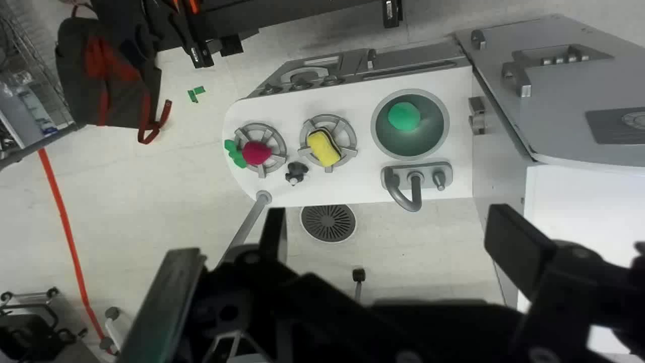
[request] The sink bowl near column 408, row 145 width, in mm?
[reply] Approx. 163 mm.
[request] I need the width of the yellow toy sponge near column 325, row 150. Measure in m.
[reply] Approx. 0.054 m.
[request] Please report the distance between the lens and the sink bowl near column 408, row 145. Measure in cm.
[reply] Approx. 82.8 cm.
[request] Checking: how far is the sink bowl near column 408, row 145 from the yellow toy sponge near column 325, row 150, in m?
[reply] Approx. 0.189 m.
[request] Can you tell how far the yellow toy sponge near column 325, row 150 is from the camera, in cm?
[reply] Approx. 80.2 cm.
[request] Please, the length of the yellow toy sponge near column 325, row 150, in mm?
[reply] Approx. 85 mm.
